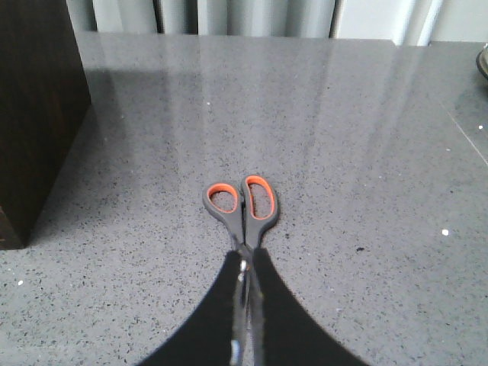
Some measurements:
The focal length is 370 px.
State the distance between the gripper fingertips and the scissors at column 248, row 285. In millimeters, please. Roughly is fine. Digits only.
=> 22
